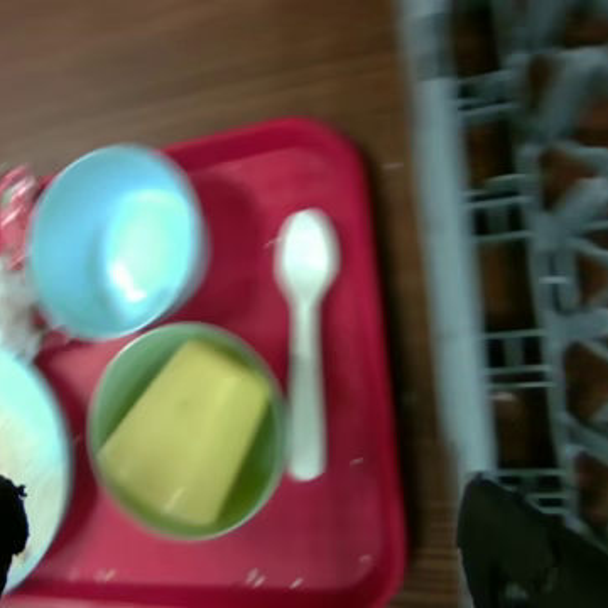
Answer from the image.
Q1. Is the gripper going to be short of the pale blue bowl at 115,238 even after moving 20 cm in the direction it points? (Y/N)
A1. Y.

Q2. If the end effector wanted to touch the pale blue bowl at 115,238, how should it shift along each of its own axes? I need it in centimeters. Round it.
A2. 9 left, 5 down, 30 forward

